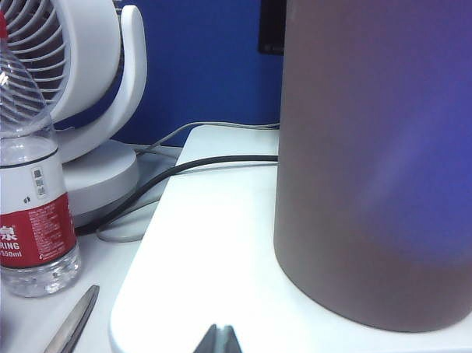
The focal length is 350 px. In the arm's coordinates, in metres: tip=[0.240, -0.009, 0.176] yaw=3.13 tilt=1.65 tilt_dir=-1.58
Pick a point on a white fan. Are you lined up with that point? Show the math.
White fan: pixel (86, 85)
Spot straight below the gripper: below the picture
Offset right in the picture ≈ -0.161 m
Offset up in the picture ≈ 0.286 m
Picture right, in the arm's axes = (cos(yaw), sin(yaw)) = (cos(3.13), sin(3.13)) = (-1.000, 0.012)
Picture up, in the arm's axes = (-sin(yaw), cos(yaw)) = (-0.012, -1.000)
Move = offset right · picture right + offset up · picture up = -0.161 · (-1.000, 0.012) + 0.286 · (-0.012, -1.000) = (0.158, -0.288) m
Target = tip + move = (0.240, -0.009) + (0.158, -0.288) = (0.398, -0.297) m
Distance to move = √(0.158² + (-0.288)²) = 0.328 m
Lined up (within 0.02 m)? 0.328 ≥ 0.02, so no
